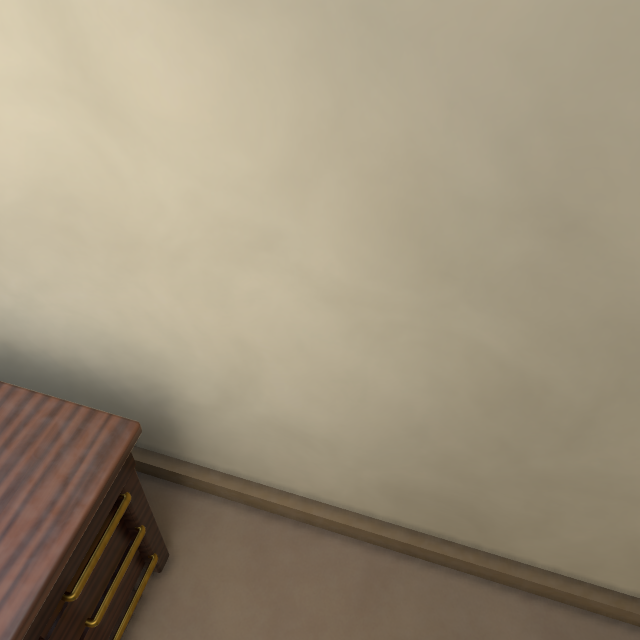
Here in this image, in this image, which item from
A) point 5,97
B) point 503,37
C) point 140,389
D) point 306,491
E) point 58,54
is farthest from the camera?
point 306,491

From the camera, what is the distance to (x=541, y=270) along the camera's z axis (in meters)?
1.10

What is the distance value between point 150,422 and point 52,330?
447 millimetres

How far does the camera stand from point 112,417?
145.1cm

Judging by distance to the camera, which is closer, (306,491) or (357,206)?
(357,206)

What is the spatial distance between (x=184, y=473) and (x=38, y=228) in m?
1.02

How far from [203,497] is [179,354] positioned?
2.387 feet

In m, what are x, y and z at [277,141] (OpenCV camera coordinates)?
(-0.074, -0.313, 1.070)

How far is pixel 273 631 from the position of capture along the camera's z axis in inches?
73.79

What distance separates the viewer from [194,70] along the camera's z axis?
1.02 metres

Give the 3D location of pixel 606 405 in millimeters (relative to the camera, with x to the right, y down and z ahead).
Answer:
(614, 183, 1308)

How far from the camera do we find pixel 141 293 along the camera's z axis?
151.0 centimetres

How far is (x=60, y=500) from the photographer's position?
1.31 m

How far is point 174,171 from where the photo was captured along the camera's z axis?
1.19 m

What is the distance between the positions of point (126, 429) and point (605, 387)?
1.07m

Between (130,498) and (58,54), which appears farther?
(130,498)

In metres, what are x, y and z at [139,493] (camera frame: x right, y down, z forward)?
(-0.483, 0.465, 1.635)

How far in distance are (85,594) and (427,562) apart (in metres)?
1.07

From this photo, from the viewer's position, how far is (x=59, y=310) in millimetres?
1678

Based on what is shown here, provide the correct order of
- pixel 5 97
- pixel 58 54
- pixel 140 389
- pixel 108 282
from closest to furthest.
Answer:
pixel 58 54 → pixel 5 97 → pixel 108 282 → pixel 140 389

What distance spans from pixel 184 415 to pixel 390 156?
1.18 meters

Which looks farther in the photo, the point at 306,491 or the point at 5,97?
the point at 306,491

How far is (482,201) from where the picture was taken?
40.76 inches
